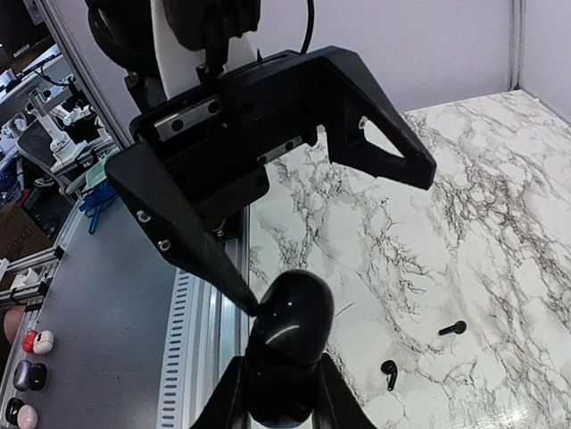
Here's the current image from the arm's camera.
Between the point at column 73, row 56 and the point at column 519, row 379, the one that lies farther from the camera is the point at column 73, row 56.
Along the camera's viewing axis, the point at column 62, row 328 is 45.7 centimetres out.
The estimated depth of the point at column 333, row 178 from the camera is 52.9 centimetres.
